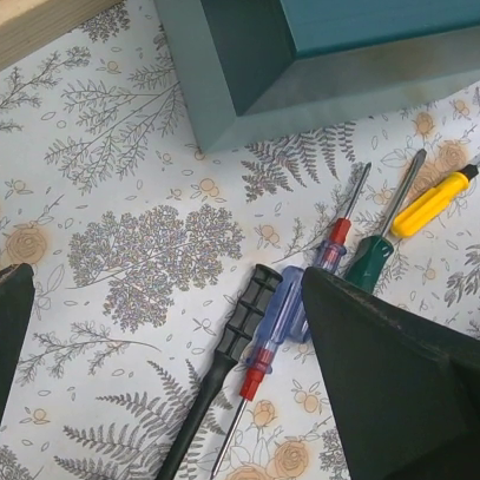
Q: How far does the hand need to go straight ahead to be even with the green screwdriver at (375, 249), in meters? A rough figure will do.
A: Estimated 0.13 m.
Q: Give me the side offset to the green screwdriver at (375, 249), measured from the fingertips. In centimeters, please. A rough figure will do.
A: 16 cm to the right, approximately.
